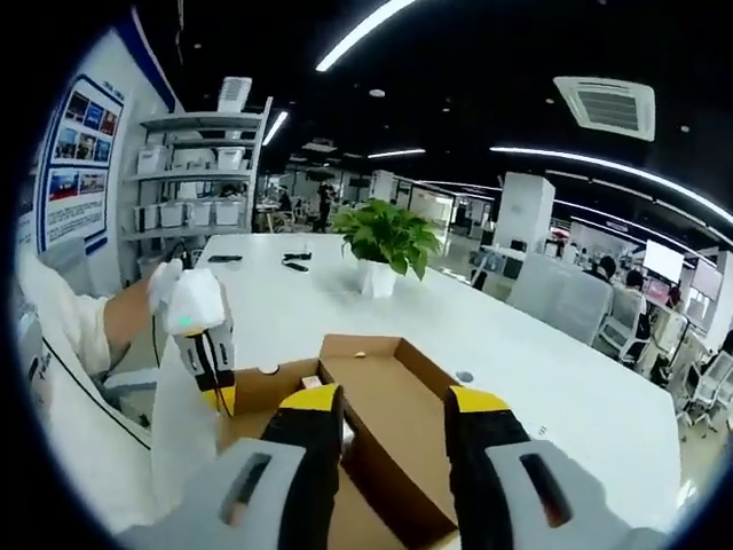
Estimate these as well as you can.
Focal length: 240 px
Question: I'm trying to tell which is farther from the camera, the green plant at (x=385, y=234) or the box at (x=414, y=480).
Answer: the green plant

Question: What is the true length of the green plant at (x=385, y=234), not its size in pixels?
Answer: roughly 337 millimetres

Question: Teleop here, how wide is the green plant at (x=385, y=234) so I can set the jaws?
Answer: roughly 189 millimetres

